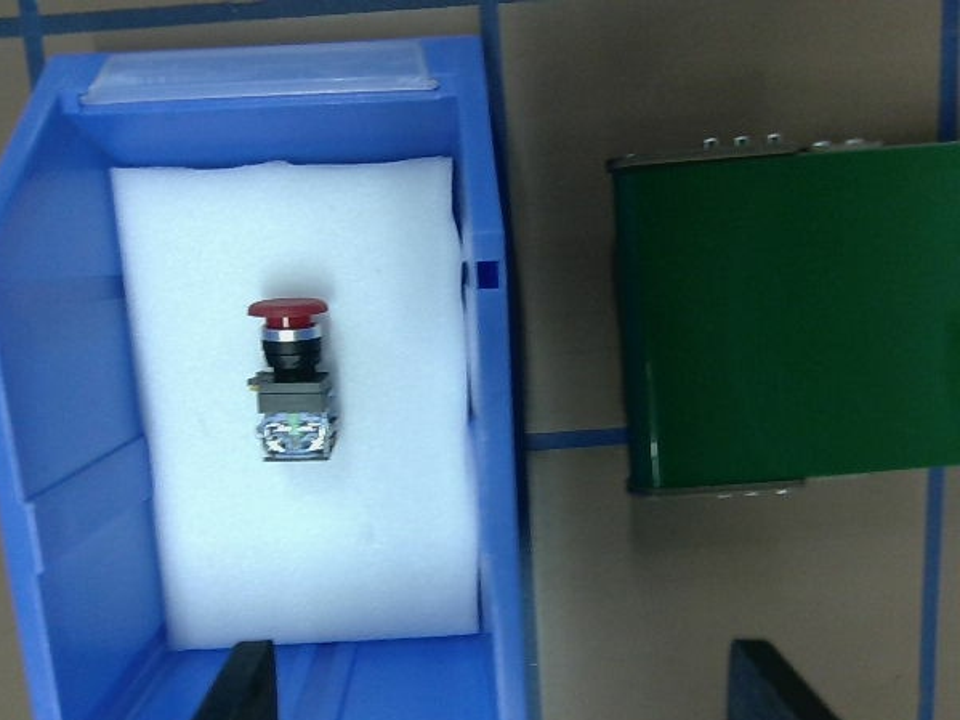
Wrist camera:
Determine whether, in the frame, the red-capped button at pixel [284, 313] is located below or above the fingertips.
Above.
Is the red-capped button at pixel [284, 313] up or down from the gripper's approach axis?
Up.
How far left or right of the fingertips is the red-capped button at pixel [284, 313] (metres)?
Left by 0.094 m.
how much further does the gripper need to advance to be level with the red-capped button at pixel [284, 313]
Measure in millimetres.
209 mm.
